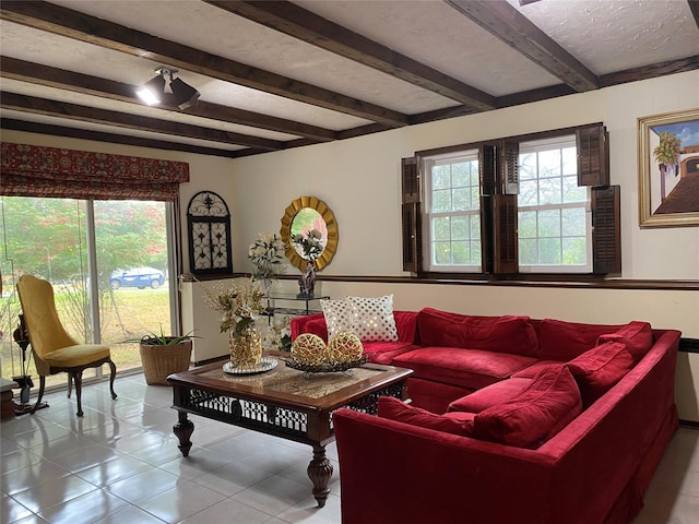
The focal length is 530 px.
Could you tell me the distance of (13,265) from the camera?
4.69m

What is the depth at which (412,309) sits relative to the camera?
191 inches

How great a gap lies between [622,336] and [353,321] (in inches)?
84.2

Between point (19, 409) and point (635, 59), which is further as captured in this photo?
point (19, 409)

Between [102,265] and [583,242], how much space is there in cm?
443

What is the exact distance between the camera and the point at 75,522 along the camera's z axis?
2.55 m

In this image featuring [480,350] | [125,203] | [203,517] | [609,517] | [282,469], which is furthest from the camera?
[125,203]

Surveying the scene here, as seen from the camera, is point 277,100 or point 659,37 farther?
point 277,100

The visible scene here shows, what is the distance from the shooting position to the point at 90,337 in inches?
205

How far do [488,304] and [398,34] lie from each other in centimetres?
232

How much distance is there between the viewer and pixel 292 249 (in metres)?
5.95

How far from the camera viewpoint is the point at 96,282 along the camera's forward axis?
206 inches

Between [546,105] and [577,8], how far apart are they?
1.46m

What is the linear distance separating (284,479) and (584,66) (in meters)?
3.26

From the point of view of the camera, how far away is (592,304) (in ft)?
12.8

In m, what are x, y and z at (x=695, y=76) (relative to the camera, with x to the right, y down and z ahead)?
(2.28, -1.22, 3.49)

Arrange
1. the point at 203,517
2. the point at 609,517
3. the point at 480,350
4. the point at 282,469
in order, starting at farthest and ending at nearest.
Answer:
the point at 480,350 > the point at 282,469 > the point at 203,517 > the point at 609,517

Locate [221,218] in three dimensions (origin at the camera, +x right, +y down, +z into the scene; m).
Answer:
(-1.53, -0.51, 6.32)

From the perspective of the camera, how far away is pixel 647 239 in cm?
373

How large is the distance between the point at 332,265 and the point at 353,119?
5.05ft

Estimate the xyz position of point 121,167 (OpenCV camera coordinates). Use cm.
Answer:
(-225, -93, 524)

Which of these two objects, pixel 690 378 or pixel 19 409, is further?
pixel 19 409

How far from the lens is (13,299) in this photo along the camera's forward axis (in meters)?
4.72
